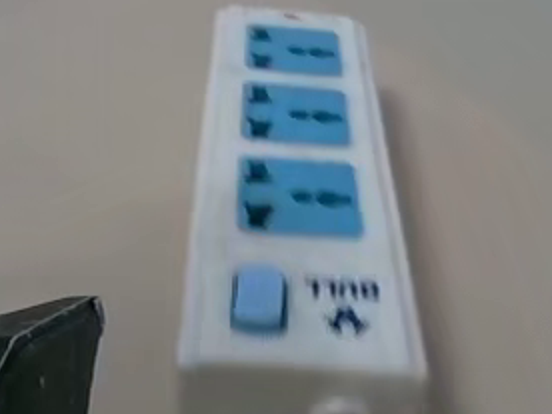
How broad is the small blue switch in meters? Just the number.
0.012

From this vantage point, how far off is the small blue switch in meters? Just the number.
0.174

